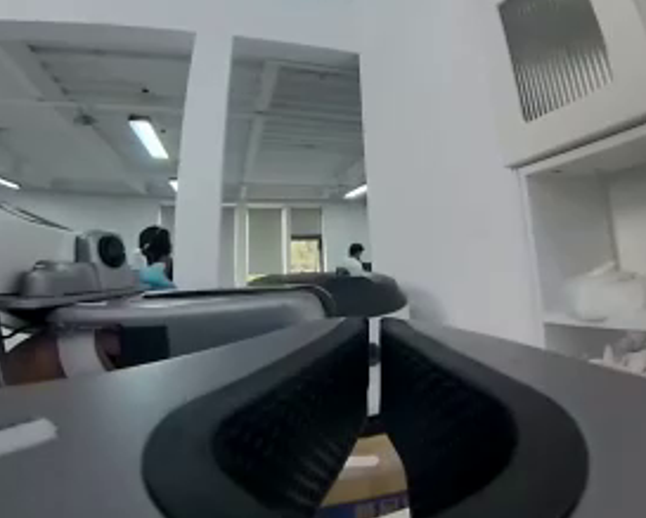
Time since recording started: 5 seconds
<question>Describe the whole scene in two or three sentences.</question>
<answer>Black gripper fingers with textured inner surfaces fill the lower part of the view, with grey machinery behind them. Beyond is a white room with lit ceiling lights, where two dark-haired people can be seen in the background. A white cabinet with open shelves stands on the right.</answer>
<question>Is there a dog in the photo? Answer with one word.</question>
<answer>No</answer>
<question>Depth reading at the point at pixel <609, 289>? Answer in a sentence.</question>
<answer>Along the camera's viewing axis, the point at pixel <609, 289> is 414 millimeters out.</answer>
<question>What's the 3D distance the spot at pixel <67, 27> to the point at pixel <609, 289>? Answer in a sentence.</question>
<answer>A string stretched from the spot at pixel <67, 27> to the point at pixel <609, 289> would measure 2506 millimeters.</answer>
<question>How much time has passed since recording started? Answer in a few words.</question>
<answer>5 seconds</answer>
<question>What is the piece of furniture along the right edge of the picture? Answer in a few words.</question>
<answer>A white cabinet with shelves</answer>
